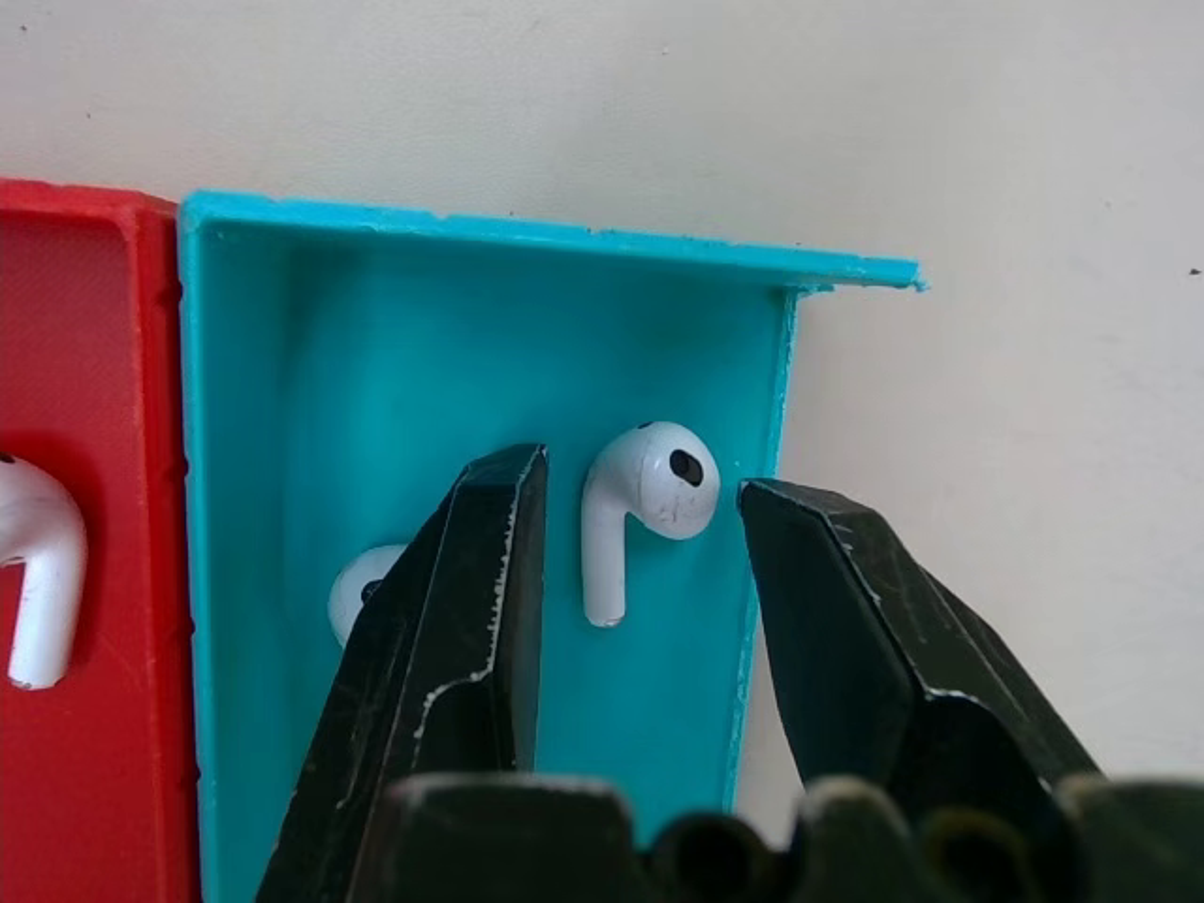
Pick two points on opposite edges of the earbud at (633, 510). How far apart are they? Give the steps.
True size ≈ 2.4 cm
Edges: (582, 566), (699, 439)
Size in the image = √((699 − 582)² + (566 − 439)²) = 173 px
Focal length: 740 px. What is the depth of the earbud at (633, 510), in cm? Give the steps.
Distance = focal length × true size / size in the image = 740 × 2.4 / 173 = 10.3 cm
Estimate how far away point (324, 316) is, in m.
0.101
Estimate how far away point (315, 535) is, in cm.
10.3
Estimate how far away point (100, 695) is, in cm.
9.7
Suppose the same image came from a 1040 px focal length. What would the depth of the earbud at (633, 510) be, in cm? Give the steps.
Distance = focal length × true size / size in the image = 1040 × 2.4 / 173 = 14.4 cm
